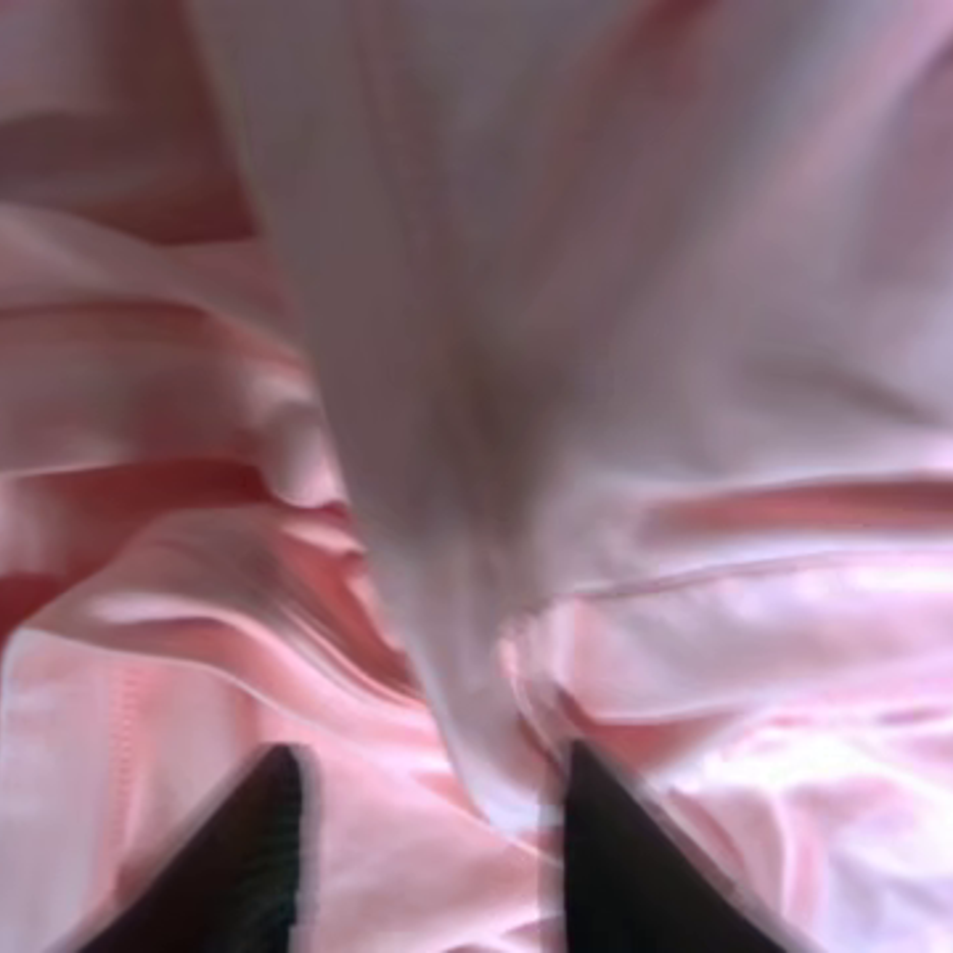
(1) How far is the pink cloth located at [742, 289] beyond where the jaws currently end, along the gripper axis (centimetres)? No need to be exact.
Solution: 3 cm
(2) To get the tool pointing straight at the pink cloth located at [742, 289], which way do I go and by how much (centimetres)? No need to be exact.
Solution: Right: 4 cm, up: 5 cm
